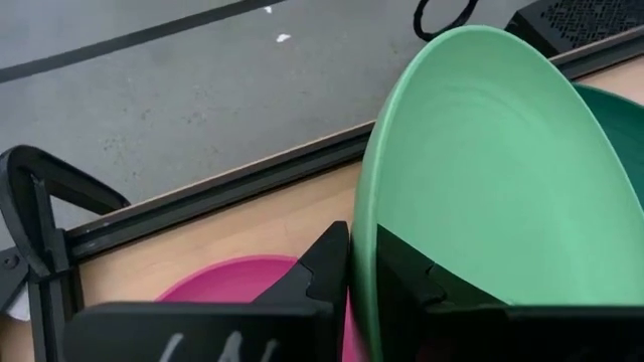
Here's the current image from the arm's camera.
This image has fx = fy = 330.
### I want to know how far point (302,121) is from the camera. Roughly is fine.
It's 123 centimetres away.

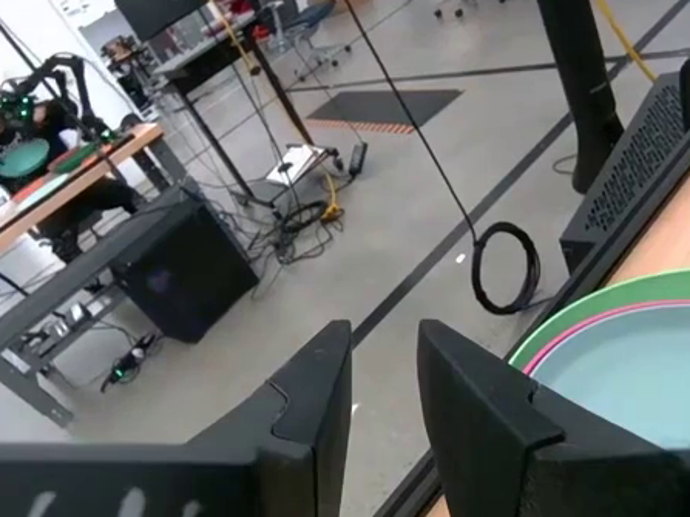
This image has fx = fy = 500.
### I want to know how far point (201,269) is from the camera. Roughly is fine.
It's 228 centimetres away.

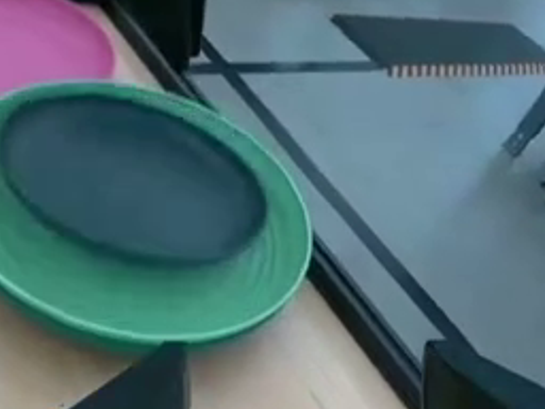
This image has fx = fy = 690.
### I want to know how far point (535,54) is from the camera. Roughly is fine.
It's 375 centimetres away.

